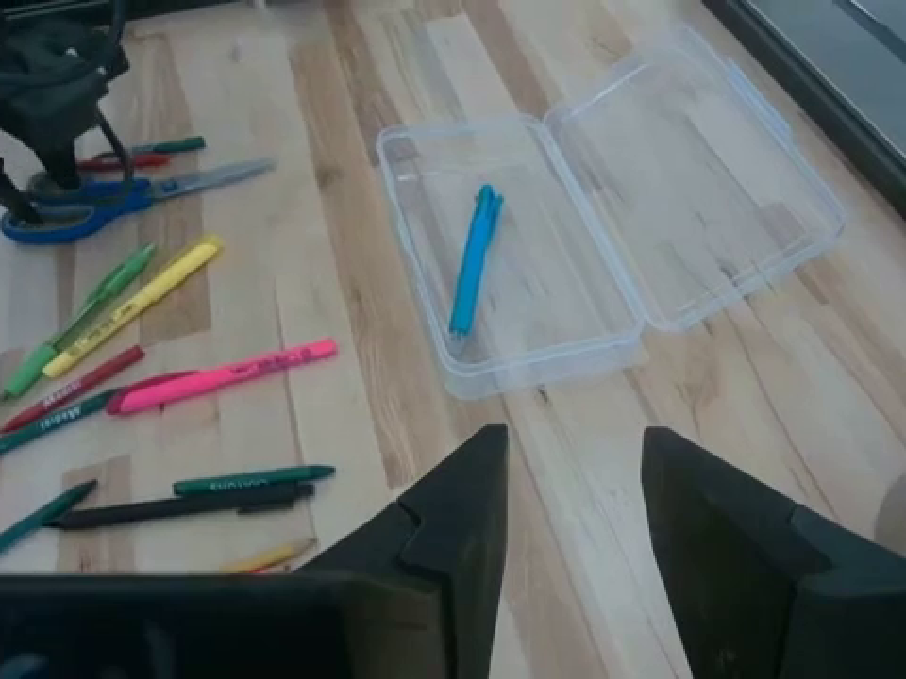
Operator: To bring the black pen at <263, 498> horizontally closer to the blue pen at <489, 198>, is moving it leftward in the image the wrong way?
Robot: yes
Operator: Scanning the picture right to left like Arabic text, which would you reach first, the blue pen at <489, 198> or the black pen at <263, 498>?
Robot: the blue pen
